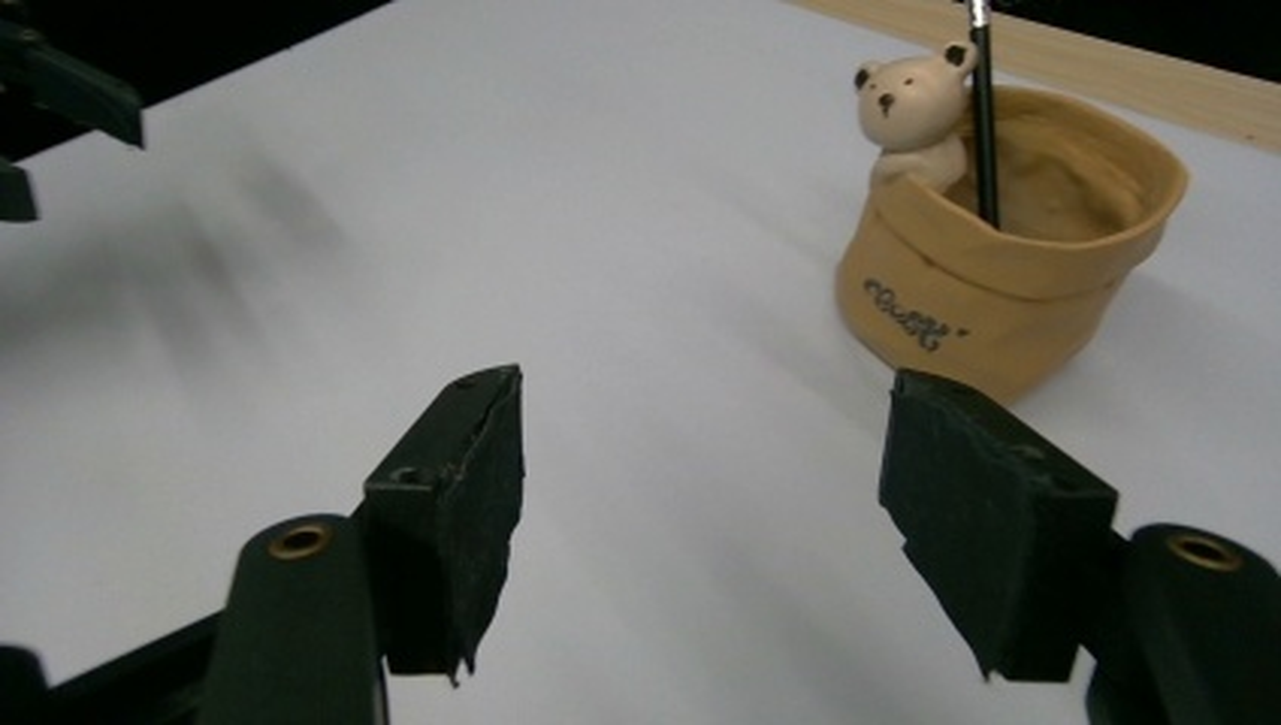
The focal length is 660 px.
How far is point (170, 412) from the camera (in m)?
0.28
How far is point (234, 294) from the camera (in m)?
0.32
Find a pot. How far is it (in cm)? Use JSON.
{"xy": [1004, 252], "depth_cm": 16.8}
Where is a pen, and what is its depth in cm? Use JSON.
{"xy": [980, 104], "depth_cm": 19.1}
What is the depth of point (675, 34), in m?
0.41
